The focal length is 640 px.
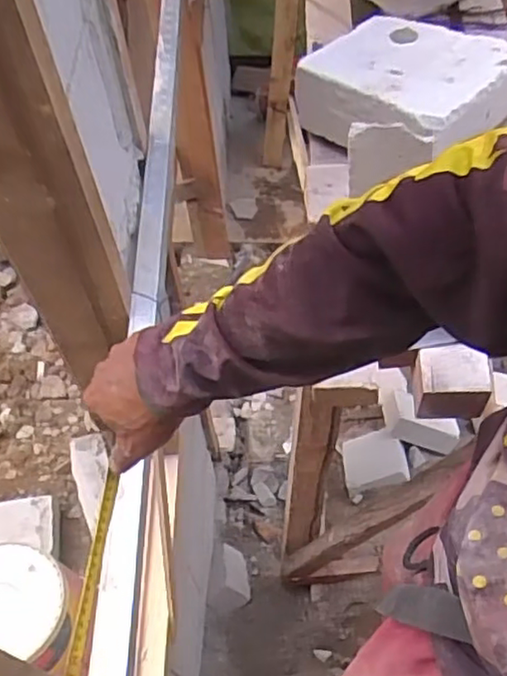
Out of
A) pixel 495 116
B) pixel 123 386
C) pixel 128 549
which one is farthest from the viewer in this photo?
pixel 495 116

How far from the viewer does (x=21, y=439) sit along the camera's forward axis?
6.684 ft

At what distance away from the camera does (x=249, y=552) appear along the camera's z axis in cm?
170.7

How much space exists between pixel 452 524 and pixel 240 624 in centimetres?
117.2

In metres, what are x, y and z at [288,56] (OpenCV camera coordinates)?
(0.142, -0.974, 2.440)

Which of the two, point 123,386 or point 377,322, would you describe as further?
point 123,386

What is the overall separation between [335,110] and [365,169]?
9.29 inches

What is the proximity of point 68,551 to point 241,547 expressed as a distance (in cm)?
45.8

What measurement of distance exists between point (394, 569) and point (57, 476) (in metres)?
1.351

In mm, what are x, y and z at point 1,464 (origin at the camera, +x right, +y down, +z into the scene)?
(-742, 394, 1983)

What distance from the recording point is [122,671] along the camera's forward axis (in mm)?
581

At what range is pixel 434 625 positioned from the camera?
0.446m

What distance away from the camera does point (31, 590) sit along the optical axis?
134.1 cm

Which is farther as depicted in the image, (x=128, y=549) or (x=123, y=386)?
(x=128, y=549)

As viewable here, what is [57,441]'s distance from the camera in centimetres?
203.4

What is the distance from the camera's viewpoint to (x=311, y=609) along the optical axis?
1.391 m

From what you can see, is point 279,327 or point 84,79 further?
point 84,79

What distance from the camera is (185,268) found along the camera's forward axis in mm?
2459

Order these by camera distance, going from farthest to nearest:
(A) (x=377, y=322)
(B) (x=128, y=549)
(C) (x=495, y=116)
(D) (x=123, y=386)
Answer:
(C) (x=495, y=116), (B) (x=128, y=549), (D) (x=123, y=386), (A) (x=377, y=322)

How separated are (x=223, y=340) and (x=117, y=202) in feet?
1.661

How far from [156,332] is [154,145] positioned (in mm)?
578

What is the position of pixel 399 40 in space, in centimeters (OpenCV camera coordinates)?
(18.1, -35.3, 81.7)

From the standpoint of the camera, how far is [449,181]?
33.9cm
